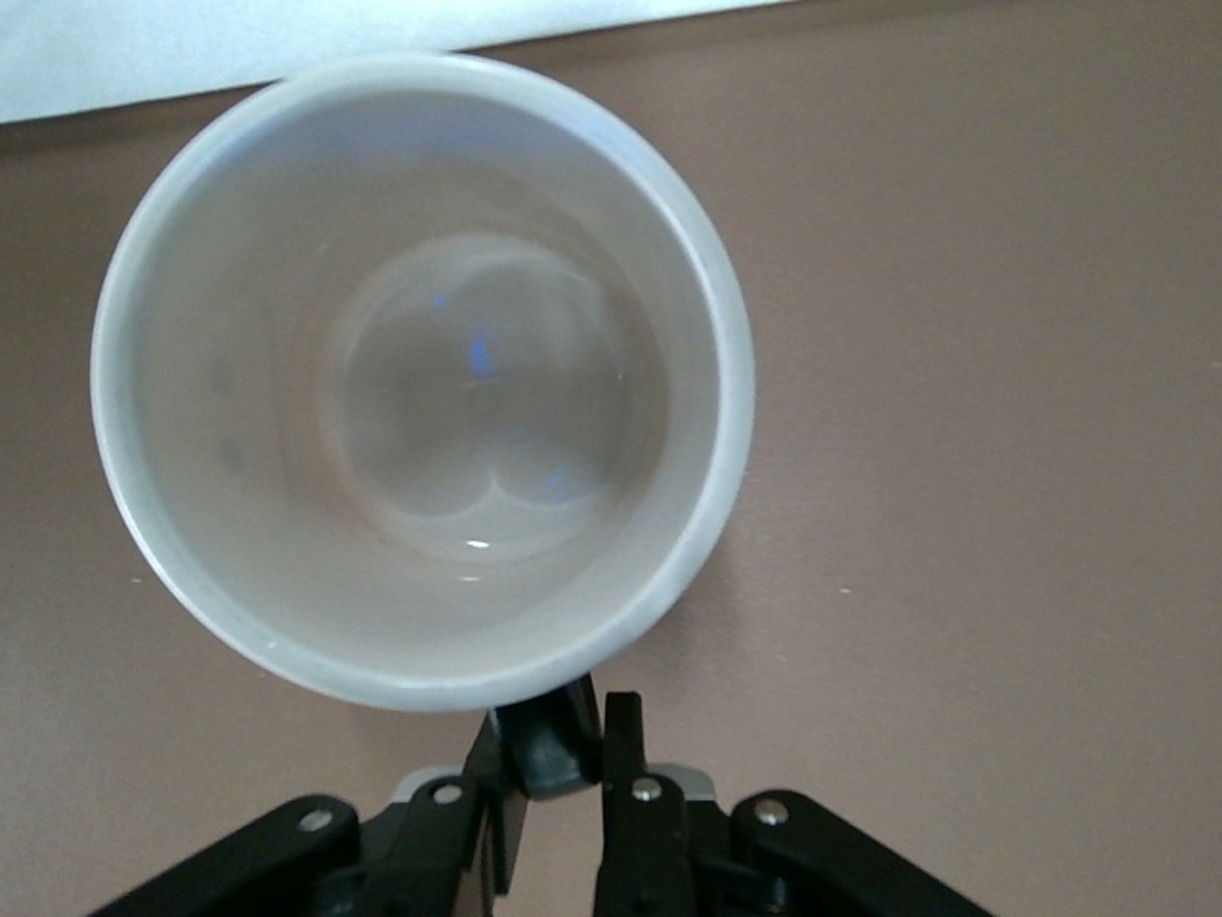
Input: need width of the cup
Use inches.
Output: 4.1
Input: Tell me the distance from the camera to the cup. Use inches.
Output: 7.1
